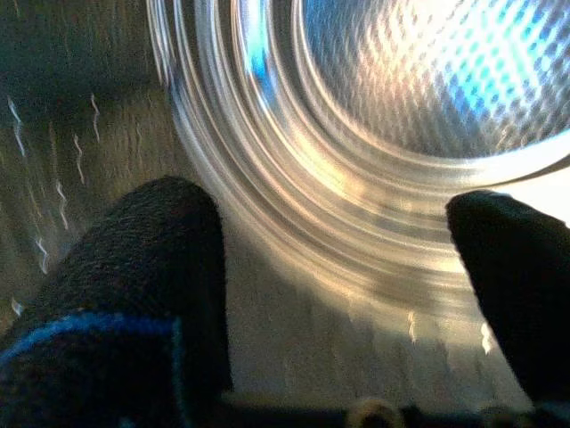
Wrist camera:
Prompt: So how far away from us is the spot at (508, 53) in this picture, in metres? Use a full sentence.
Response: The camera is separated from the spot at (508, 53) by 0.349 metres.

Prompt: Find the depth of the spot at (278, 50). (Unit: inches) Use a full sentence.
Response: The camera sees the spot at (278, 50) at a depth of 17.1 inches.

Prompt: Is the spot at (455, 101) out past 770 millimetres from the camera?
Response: No.

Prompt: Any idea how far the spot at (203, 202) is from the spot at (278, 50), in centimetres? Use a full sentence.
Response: The Euclidean distance from the spot at (203, 202) to the spot at (278, 50) measures 40.0 centimetres.

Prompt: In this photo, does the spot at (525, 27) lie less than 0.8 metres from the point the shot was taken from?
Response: Yes.

